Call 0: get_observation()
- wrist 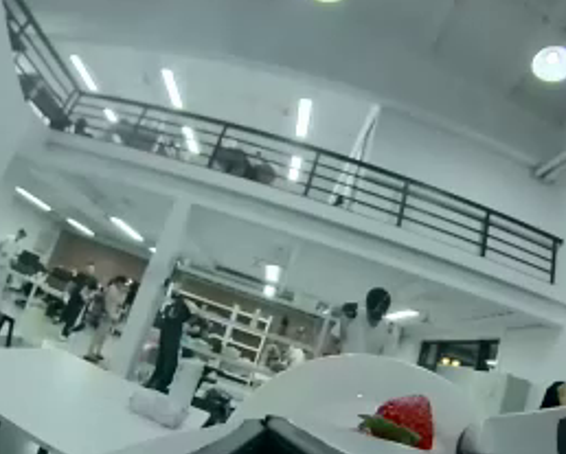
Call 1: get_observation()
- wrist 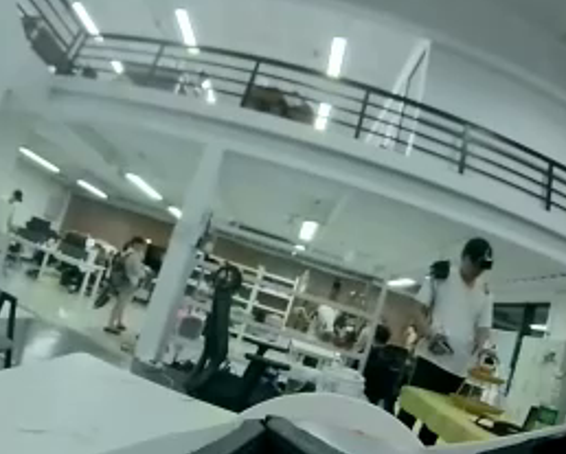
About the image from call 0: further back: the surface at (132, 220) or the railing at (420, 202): surface at (132, 220)
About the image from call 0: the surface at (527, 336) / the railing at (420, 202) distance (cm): 282
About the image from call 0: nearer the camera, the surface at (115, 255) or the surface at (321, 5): surface at (321, 5)
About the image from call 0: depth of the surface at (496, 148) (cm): 483
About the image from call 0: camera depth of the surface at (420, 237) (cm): 398
